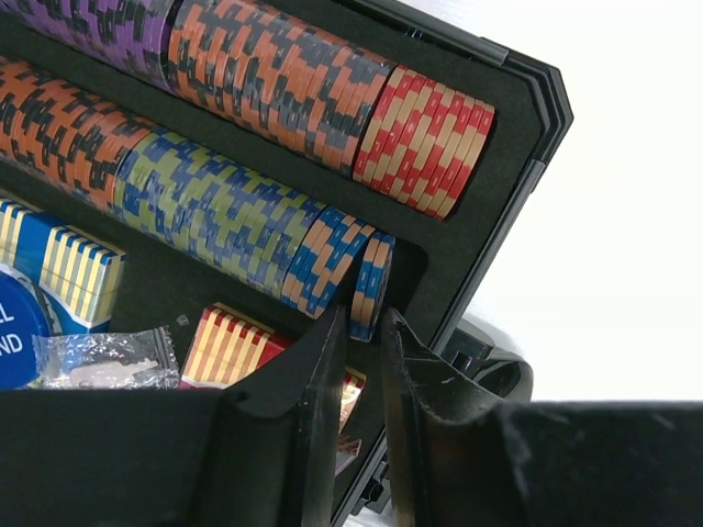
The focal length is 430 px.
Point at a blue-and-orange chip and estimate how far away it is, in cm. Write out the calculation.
Location: (374, 280)
Opposite edges: (357, 338), (384, 233)
Span in pixels = sqrt((384 - 357)^2 + (338 - 233)^2) = 108 px
Real span ≈ 3.7 cm
Distance = focal length * real span / span in pixels = 430 * 3.7 / 108 = 14.7 cm
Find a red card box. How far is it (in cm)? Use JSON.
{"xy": [226, 346], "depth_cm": 15.9}
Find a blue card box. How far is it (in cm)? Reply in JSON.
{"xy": [65, 280], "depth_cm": 16.5}
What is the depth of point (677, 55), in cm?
16.5
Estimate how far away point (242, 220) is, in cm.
14.0
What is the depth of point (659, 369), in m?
0.193
